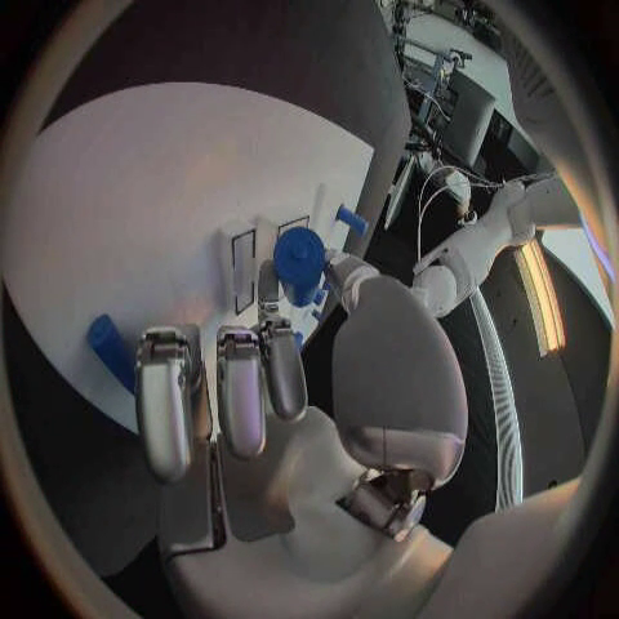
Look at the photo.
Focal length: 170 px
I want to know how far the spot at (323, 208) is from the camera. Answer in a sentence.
Seen from the camera, the spot at (323, 208) lies at a depth of 184 mm.
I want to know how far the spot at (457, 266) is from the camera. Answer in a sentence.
Seen from the camera, the spot at (457, 266) lies at a depth of 265 mm.
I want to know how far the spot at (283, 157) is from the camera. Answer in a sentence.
Seen from the camera, the spot at (283, 157) lies at a depth of 105 mm.
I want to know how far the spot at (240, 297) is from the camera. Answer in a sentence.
Seen from the camera, the spot at (240, 297) lies at a depth of 124 mm.
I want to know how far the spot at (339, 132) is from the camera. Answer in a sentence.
Seen from the camera, the spot at (339, 132) lies at a depth of 140 mm.
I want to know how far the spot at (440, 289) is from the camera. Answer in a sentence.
Seen from the camera, the spot at (440, 289) lies at a depth of 266 mm.
